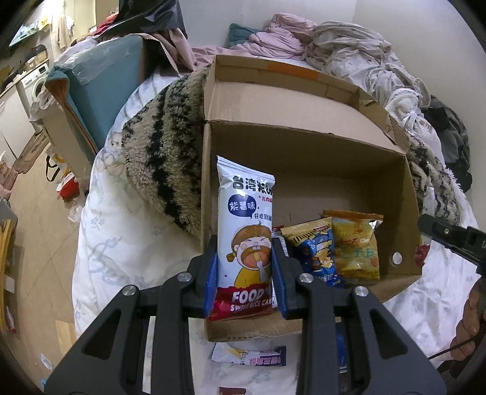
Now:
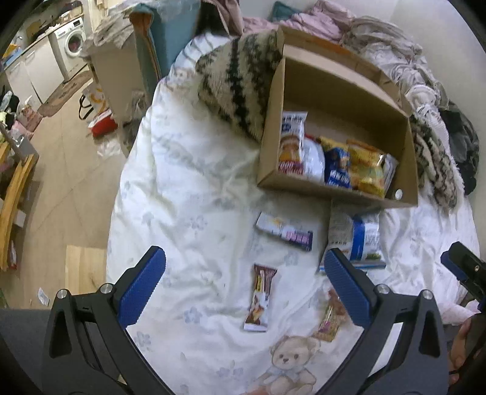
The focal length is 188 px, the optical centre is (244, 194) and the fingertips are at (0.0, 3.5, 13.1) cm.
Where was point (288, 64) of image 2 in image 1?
[218, 131]
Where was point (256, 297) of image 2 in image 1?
out of view
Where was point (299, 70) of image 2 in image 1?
[239, 135]
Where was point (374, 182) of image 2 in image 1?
[364, 266]
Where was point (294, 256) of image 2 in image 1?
[265, 373]
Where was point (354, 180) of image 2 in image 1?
[337, 268]
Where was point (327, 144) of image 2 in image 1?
[295, 238]
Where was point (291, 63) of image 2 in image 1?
[222, 129]
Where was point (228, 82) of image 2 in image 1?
[149, 167]
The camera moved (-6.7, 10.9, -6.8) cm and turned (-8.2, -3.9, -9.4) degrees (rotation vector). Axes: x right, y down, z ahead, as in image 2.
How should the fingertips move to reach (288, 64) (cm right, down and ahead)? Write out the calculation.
In image 1: (218, 131)
Lens distortion: too large to triangulate
Depth ≈ 22.4 cm
Right of the camera ≈ 6.6 cm
Down from the camera ≈ -19.4 cm
From the fingertips = (right, down, depth) - fingertips = (6.6, -19.4, 22.4) - (0.0, 3.5, 13.1) = (6.6, -22.9, 9.3) cm
Between the fingers? no
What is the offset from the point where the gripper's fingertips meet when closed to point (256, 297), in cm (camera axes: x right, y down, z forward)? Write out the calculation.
In image 1: out of view, so can't triangulate
Depth ≈ 20.5 cm
Right of the camera ≈ 1.5 cm
Down from the camera ≈ 12.6 cm
From the fingertips = (right, down, depth) - fingertips = (1.5, 12.6, 20.5) - (0.0, 3.5, 13.1) = (1.5, 9.1, 7.4) cm
Between the fingers? no
